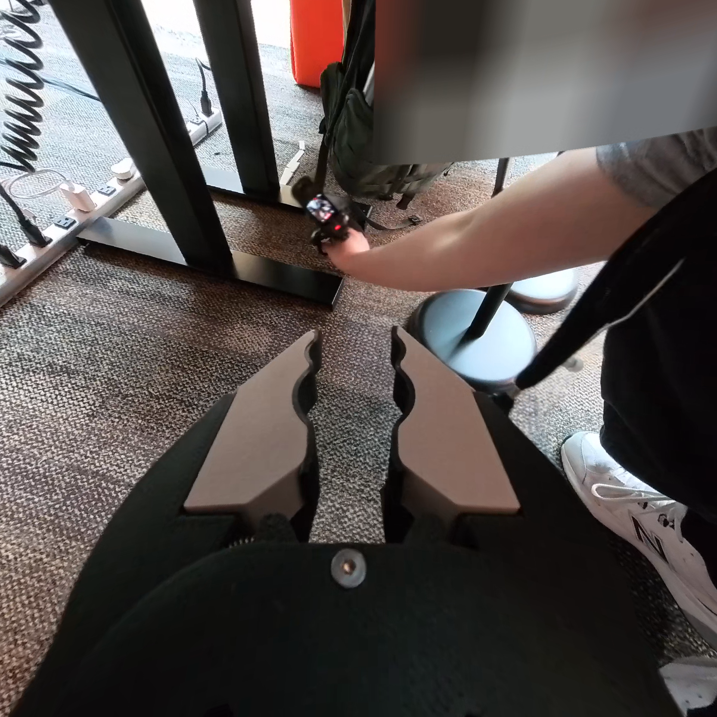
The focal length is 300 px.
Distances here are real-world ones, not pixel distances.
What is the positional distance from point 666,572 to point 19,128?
1199 millimetres

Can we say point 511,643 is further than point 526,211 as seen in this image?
No

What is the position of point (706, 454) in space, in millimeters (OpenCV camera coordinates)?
(275, 76, 238)

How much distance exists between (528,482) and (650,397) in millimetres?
295

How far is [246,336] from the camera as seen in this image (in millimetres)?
565

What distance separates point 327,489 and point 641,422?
14.71 inches

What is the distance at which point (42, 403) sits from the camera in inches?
18.70

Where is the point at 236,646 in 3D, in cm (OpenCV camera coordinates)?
(-1.7, 4.0, 4.2)

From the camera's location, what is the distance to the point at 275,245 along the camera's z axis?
27.35 inches

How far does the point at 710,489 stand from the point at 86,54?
0.77 metres

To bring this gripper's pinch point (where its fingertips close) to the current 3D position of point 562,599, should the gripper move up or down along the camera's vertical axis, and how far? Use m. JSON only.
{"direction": "down", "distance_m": 0.054}

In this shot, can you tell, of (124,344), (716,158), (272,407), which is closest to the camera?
(272,407)

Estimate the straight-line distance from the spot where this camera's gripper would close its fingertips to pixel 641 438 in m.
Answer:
0.34

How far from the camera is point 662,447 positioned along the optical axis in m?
0.28

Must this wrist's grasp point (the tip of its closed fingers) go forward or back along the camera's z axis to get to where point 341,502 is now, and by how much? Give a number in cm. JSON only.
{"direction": "forward", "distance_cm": 27.9}

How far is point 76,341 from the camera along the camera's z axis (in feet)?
1.75

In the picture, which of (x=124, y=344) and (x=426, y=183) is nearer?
(x=124, y=344)

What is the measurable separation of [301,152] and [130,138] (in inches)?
23.69

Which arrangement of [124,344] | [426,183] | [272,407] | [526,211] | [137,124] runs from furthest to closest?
[426,183], [124,344], [137,124], [526,211], [272,407]

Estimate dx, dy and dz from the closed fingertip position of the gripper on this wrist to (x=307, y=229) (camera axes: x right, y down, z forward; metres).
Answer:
(-0.123, -0.300, 0.580)

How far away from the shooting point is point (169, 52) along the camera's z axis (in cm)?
124.0

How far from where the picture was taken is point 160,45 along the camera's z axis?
1.26m

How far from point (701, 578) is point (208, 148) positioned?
132.5 cm

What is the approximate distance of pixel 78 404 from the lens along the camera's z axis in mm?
478

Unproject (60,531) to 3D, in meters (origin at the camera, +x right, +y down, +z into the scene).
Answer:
(-0.388, 0.225, 0.391)

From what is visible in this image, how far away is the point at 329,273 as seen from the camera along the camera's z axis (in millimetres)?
660

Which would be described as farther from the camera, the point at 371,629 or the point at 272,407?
the point at 272,407
